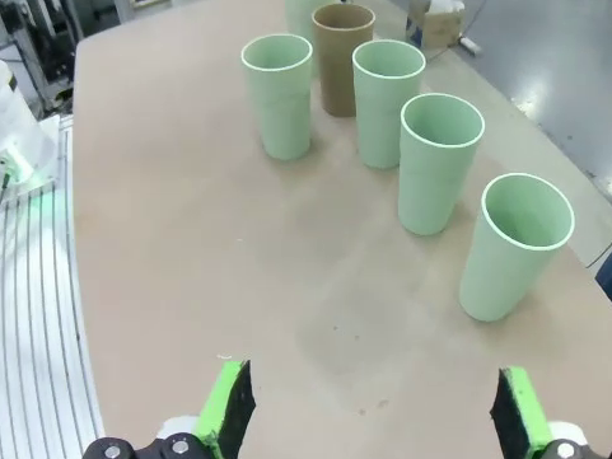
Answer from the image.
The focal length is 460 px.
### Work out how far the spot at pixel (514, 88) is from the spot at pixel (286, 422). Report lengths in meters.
2.309 meters

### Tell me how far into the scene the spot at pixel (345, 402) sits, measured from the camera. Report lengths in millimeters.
439 millimeters

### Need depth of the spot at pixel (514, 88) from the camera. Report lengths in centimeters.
219.3 centimeters

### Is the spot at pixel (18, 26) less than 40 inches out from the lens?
Nope

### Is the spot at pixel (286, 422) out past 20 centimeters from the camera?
Yep

